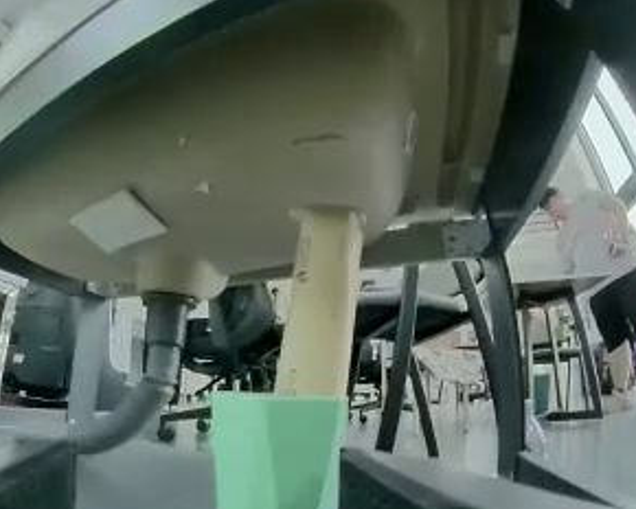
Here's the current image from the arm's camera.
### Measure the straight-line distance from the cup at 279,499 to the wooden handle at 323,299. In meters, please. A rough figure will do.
about 0.10 meters

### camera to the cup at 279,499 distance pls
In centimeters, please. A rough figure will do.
about 12 centimeters

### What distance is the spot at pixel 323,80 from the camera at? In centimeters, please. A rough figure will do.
about 20 centimeters

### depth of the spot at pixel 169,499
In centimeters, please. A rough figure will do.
about 21 centimeters

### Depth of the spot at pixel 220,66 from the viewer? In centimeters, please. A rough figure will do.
about 19 centimeters

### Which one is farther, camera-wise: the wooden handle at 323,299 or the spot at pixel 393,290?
the spot at pixel 393,290

